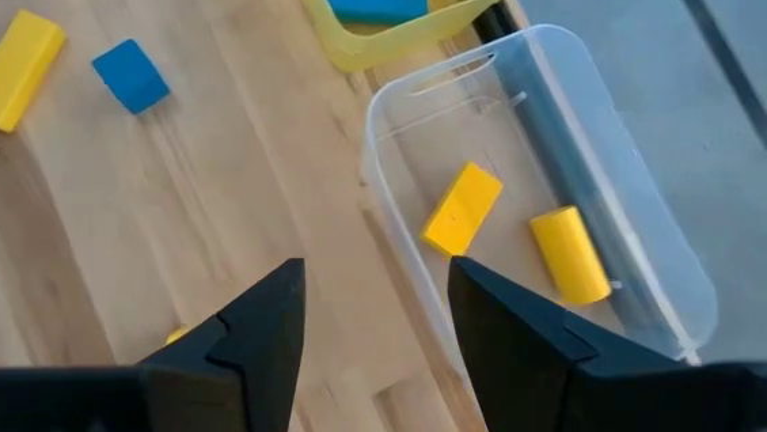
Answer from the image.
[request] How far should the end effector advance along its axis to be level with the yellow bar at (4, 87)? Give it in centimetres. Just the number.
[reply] 18.3
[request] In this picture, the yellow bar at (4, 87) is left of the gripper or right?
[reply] left
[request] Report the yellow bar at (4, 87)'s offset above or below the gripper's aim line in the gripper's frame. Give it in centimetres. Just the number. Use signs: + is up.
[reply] +2.5
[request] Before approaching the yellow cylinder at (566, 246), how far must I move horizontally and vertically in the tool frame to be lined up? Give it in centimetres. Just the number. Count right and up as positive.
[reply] +13.8, -7.6
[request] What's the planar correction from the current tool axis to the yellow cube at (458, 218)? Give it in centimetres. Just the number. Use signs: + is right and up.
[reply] +6.6, -5.9
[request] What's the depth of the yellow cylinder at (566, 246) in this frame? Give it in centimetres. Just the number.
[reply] 29.2
